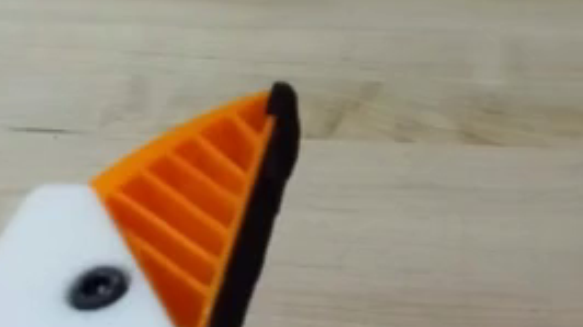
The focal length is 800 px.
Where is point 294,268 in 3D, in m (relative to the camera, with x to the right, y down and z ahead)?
(0.003, 0.045, 0.357)

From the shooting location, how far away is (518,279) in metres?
0.33

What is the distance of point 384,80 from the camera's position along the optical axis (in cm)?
43.5

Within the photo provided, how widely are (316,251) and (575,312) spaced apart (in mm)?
114

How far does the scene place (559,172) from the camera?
0.37 meters

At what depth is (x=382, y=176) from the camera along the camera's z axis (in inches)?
15.21

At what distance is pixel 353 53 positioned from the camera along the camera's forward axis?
0.45 meters

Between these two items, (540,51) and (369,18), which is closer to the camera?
(540,51)

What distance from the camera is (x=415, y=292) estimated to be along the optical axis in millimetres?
338

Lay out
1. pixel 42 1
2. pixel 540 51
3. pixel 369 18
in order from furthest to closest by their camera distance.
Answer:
pixel 42 1 → pixel 369 18 → pixel 540 51

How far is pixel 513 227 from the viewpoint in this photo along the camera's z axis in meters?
0.35

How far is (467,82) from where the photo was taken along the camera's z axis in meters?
0.42

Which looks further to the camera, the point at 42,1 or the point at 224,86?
the point at 42,1

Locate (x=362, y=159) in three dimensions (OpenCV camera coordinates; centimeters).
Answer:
(3.5, -0.2, 39.6)

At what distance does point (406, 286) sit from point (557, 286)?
0.208ft

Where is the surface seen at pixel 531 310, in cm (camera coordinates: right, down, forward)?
(9.7, 6.0, 32.2)

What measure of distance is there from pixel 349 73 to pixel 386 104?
1.33 inches

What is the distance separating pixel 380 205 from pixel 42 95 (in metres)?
0.20

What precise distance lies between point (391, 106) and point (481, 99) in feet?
0.16

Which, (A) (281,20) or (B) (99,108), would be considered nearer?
(B) (99,108)

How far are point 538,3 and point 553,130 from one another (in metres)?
0.11

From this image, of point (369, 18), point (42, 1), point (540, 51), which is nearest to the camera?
point (540, 51)

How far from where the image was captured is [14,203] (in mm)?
411
